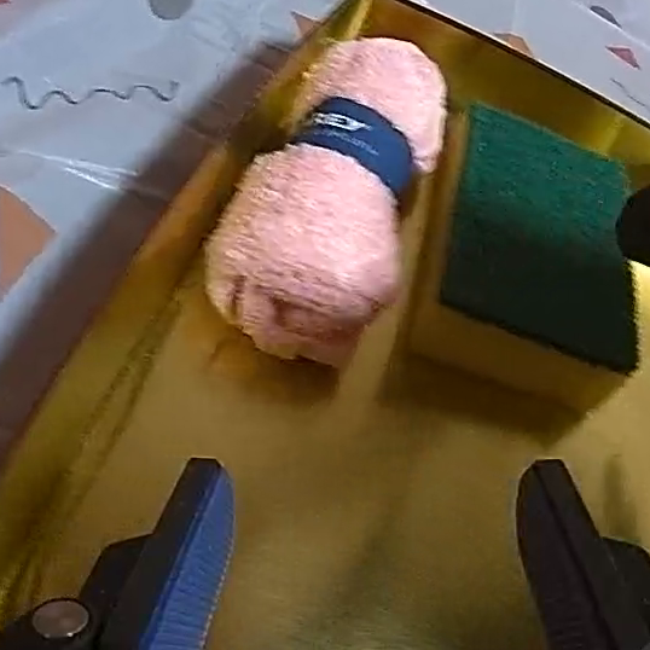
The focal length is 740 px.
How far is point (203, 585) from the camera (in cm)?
9.7
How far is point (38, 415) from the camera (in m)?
0.13
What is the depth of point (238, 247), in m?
0.20
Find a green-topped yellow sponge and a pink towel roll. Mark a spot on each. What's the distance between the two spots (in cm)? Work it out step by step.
Green-topped yellow sponge: pixel (521, 277), depth ~ 22.6 cm
Pink towel roll: pixel (300, 266), depth ~ 19.9 cm
Gap across the image ~ 6.5 cm
Depth gap = 22.6 - 19.9 = 2.7 cm
Total distance = sqrt(gap across the image**2 + depth gap**2) = sqrt(6.5**2 + 2.7**2) = 7.0 cm
